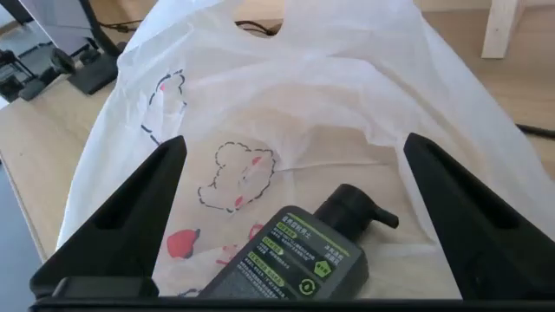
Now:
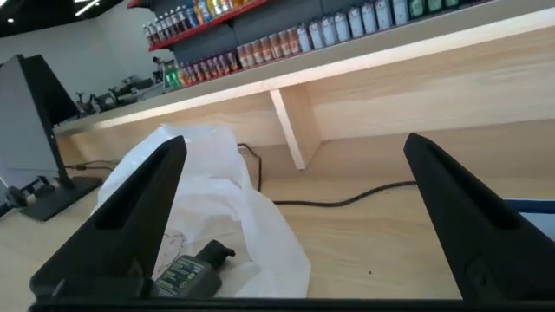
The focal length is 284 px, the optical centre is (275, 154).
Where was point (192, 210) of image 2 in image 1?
[289, 111]
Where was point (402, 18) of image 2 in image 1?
out of view
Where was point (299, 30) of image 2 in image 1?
out of view
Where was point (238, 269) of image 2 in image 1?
[401, 253]
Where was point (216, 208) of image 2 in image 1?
[338, 114]
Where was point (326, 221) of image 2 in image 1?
out of view
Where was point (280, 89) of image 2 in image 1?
out of view
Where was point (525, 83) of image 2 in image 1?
out of view
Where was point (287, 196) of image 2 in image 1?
hidden
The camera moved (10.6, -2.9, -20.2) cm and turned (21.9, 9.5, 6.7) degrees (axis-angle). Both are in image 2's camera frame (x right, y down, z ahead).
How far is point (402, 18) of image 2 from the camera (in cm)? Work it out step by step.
Same point in image 1: out of view, so can't triangulate
Depth by eye ≈ 166.4 cm
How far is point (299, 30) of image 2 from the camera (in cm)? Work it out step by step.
Same point in image 1: out of view, so can't triangulate
Depth by eye ≈ 196.7 cm
